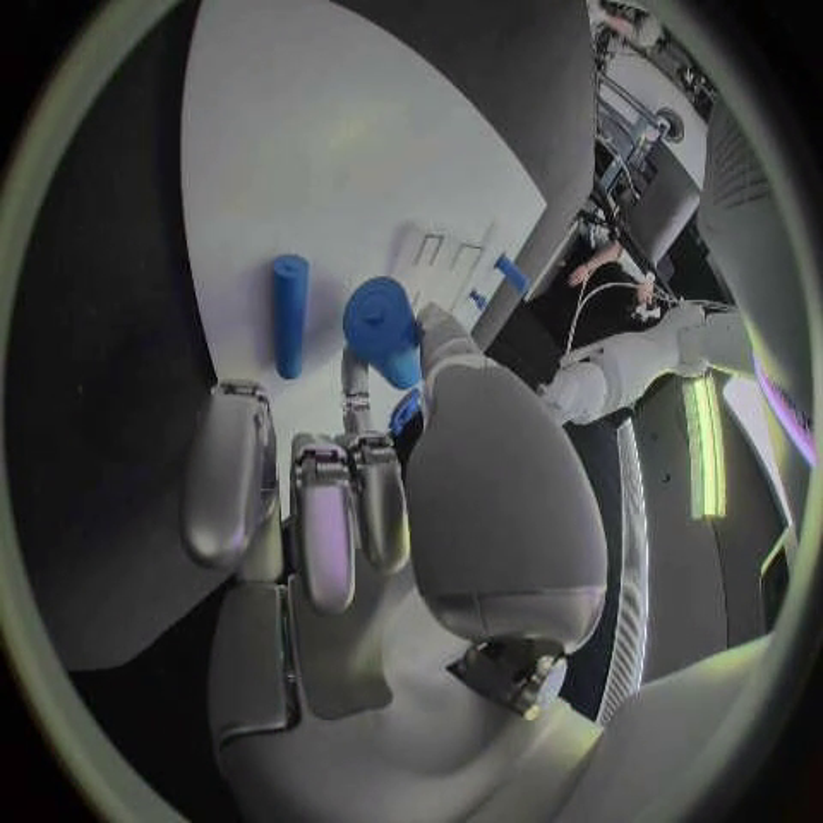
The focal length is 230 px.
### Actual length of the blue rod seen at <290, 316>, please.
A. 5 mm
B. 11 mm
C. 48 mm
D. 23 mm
C.

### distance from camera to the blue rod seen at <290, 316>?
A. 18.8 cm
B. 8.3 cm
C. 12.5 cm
B.

